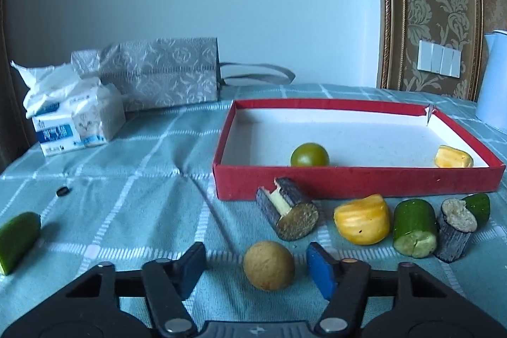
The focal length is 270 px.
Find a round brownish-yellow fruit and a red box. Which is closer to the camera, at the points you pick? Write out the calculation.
Round brownish-yellow fruit: at (268, 262), depth ~ 14.0 cm
Red box: at (382, 147), depth ~ 30.1 cm
Comparison: 14.0 < 30.1
Closer: round brownish-yellow fruit
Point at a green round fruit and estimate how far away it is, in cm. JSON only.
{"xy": [309, 155], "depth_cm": 22.0}
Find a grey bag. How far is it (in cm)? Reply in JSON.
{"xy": [157, 73], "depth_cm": 41.8}
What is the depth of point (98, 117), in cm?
31.4
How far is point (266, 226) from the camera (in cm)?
19.9
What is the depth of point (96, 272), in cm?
8.3
